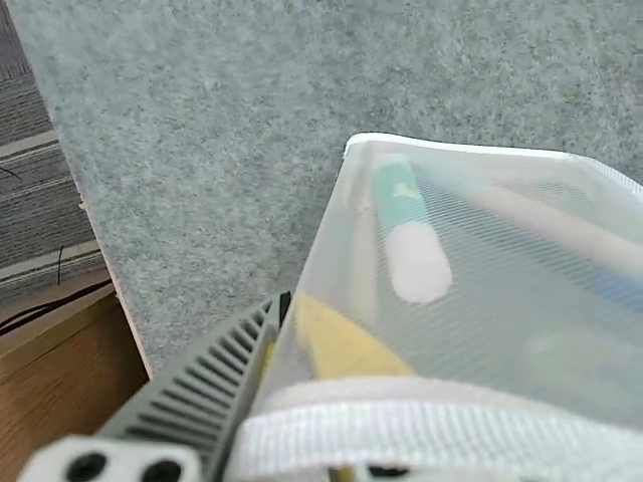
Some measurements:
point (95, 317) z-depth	413 millimetres.
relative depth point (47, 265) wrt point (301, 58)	858 millimetres.
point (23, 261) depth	1098 millimetres.
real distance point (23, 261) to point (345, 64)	1117 millimetres.
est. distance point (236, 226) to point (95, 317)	234 millimetres.
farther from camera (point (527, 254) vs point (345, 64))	Point (345, 64).
